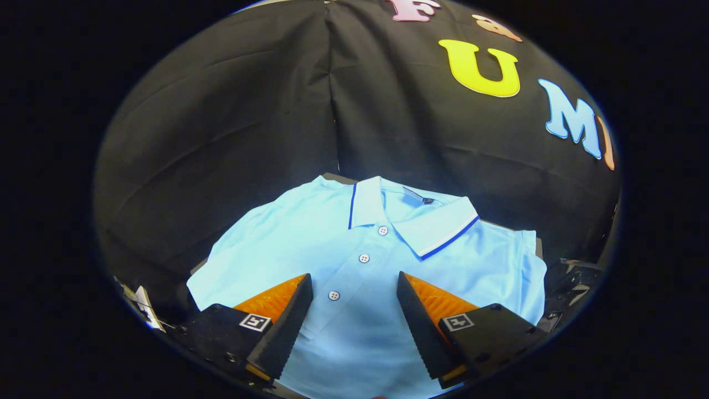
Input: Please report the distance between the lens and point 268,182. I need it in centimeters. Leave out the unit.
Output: 64.7
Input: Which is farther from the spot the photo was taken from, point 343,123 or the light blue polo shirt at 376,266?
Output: point 343,123
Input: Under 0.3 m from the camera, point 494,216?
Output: Nope.
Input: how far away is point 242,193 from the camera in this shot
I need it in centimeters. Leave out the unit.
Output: 59.1
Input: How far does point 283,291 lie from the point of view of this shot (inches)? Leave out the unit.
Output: 4.3
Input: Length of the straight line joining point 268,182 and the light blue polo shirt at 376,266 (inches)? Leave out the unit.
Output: 25.2
